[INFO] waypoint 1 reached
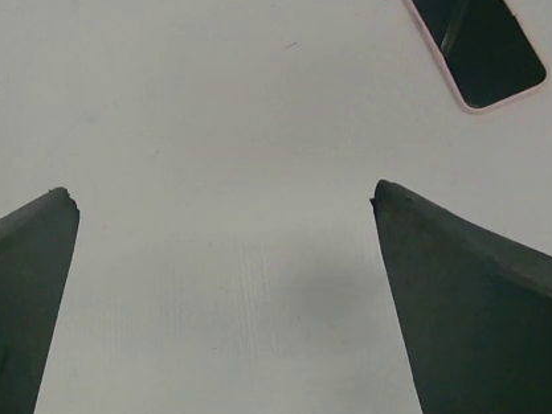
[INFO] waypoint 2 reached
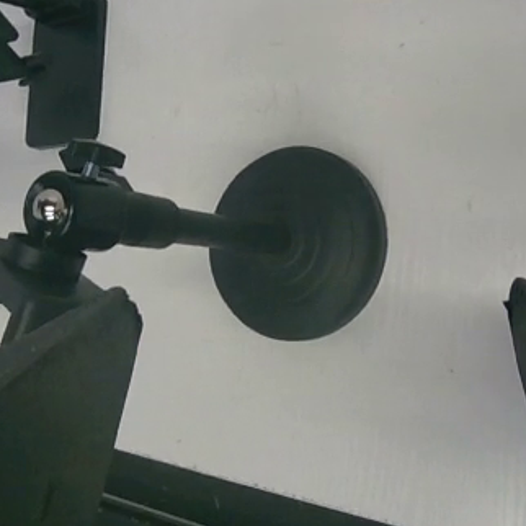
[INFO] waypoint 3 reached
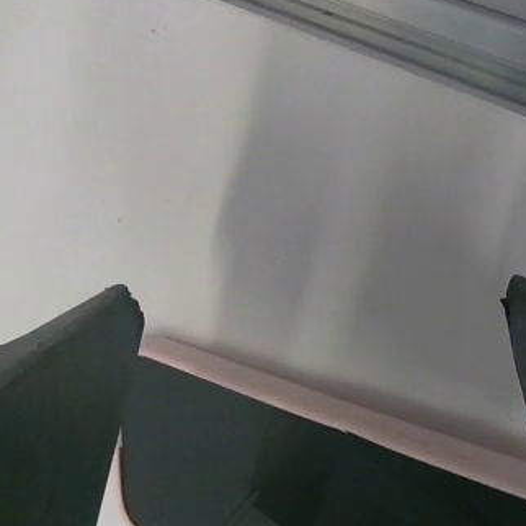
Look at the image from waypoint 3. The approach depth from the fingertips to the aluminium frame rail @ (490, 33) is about 51 mm.
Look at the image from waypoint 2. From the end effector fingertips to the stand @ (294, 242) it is 208 mm.
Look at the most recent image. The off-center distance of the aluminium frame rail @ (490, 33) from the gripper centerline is 40 mm to the right.
